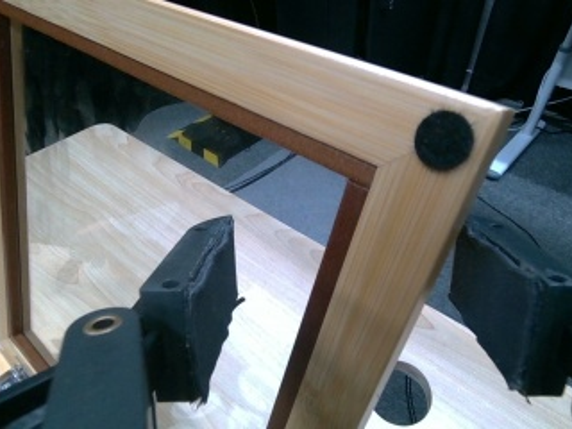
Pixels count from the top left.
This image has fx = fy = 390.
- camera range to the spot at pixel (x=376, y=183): 0.066 metres
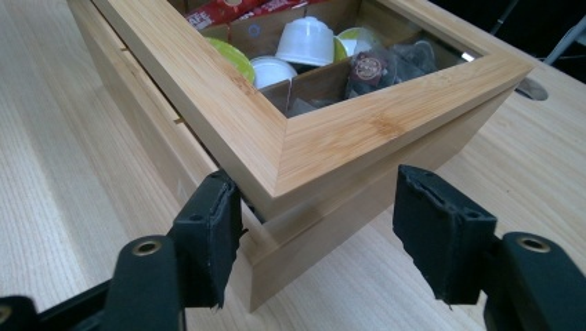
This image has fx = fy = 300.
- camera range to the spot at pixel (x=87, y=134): 0.223 metres
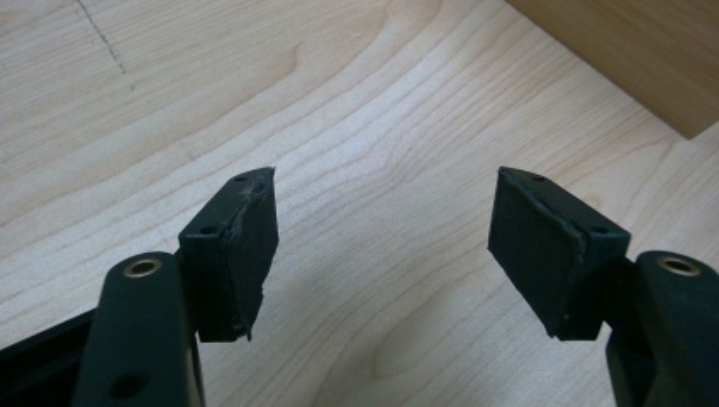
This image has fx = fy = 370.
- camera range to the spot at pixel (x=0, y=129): 0.143 metres
